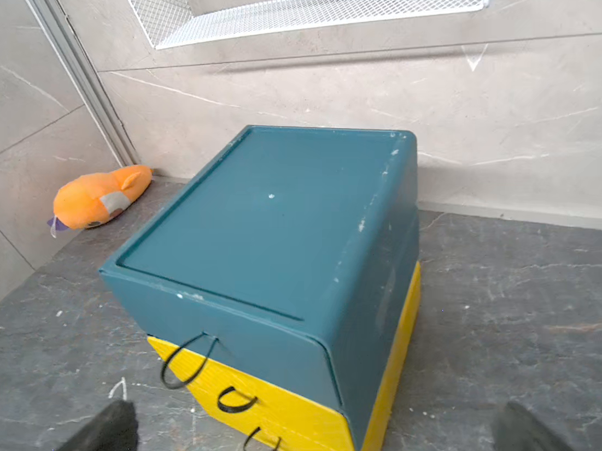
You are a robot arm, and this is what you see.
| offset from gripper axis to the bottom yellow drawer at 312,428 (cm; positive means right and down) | (-0.8, 17.5) |
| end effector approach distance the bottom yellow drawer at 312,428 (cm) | 11.6 |
